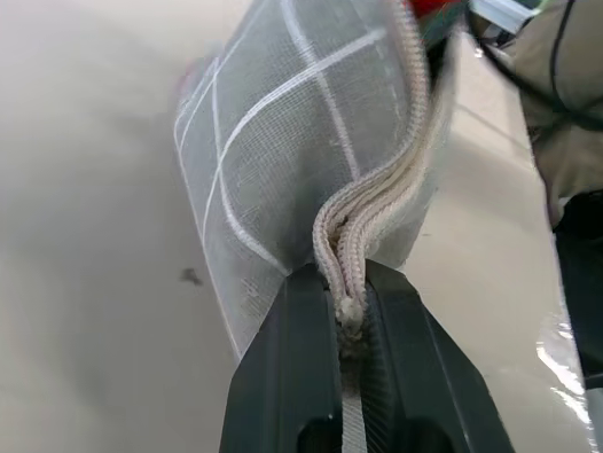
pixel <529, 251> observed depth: 0.271 metres
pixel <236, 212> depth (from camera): 0.105 metres
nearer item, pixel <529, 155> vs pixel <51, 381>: pixel <51, 381>
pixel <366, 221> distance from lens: 0.085 metres
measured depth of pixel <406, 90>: 0.090 metres
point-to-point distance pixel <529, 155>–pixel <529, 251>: 0.144 metres
